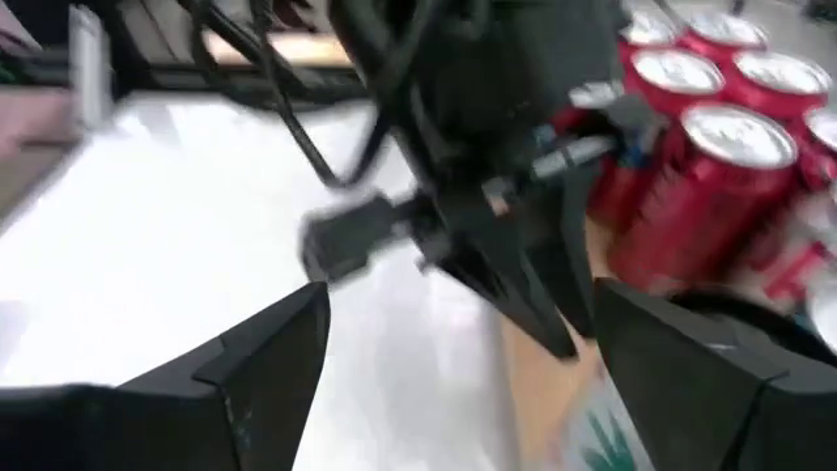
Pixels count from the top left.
> If I crop the image to keep only what lies right of the gripper, will the white-and-red Diet Coke can at (x=789, y=261) still be in the crop?
(A) no
(B) yes
(B) yes
> Would the tall can at (x=725, y=177) be on the left or right hand side of a person looking over the camera's shoulder?
(A) right
(B) left
(A) right
> Suppose the white-and-red Diet Coke can at (x=789, y=261) was the goal and the gripper had been traveling to the left as the camera sees it. Has it overshot or stopped short?
(A) overshot
(B) stopped short
(A) overshot
> Facing the same way as the lens, would the tall can at (x=725, y=177) be off to your left or right?
(A) left
(B) right
(B) right
